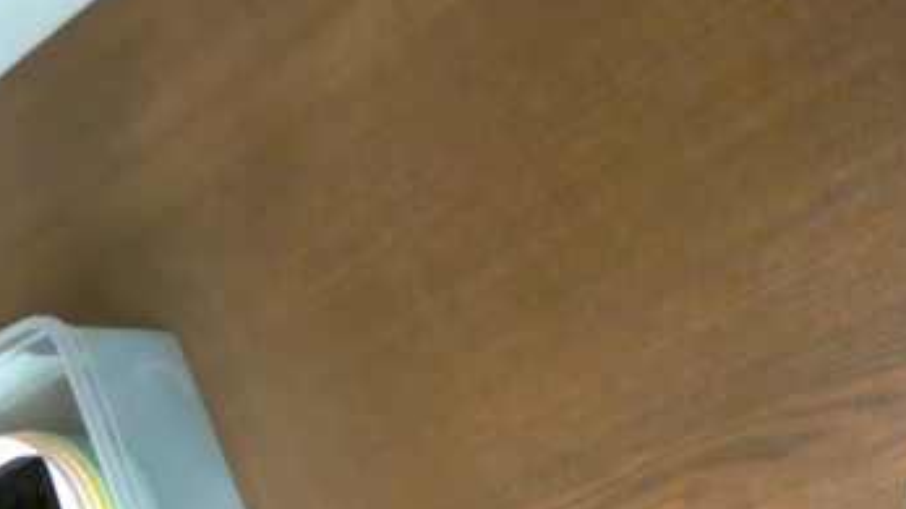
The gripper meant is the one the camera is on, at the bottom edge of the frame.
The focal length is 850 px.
the container at <95, 387> L-R distance from jaws (inches; positive means left)	7.0
depth reading for the container at <95, 387> (inches)	15.7
